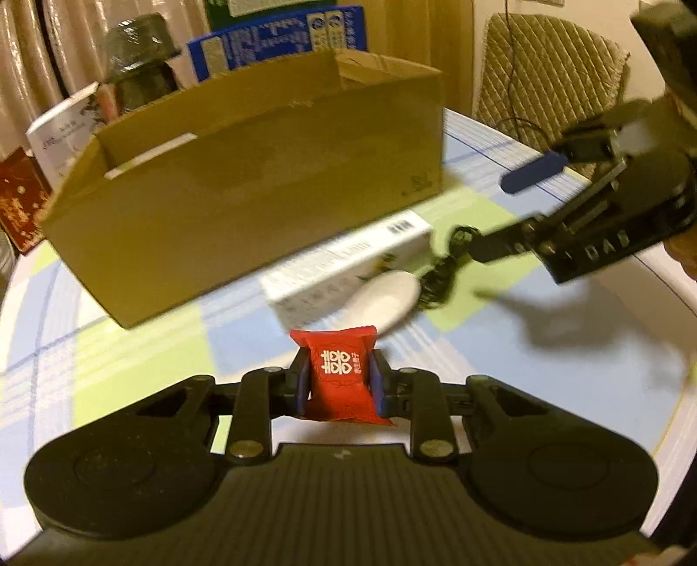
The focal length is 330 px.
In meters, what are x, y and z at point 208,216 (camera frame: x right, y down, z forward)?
(-0.095, -0.043, 0.217)

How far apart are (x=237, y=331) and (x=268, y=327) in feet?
0.080

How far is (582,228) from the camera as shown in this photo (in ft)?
0.362

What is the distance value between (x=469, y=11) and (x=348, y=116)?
916mm

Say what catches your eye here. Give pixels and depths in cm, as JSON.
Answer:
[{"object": "red packet", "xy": [341, 376], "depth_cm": 12.7}]

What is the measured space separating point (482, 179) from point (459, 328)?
20.6 centimetres

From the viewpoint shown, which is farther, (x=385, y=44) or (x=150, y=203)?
(x=385, y=44)

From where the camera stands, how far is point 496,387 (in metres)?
0.086

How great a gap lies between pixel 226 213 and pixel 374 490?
21.2cm

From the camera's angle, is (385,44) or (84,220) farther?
(385,44)

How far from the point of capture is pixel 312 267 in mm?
215

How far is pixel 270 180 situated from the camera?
222mm

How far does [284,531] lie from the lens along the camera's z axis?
0.039m

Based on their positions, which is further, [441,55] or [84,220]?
[441,55]

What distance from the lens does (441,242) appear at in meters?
0.270

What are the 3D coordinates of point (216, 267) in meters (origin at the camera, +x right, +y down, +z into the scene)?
(-0.101, -0.008, 0.249)

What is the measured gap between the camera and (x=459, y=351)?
19.9 centimetres

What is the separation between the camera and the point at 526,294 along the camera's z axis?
0.220 m
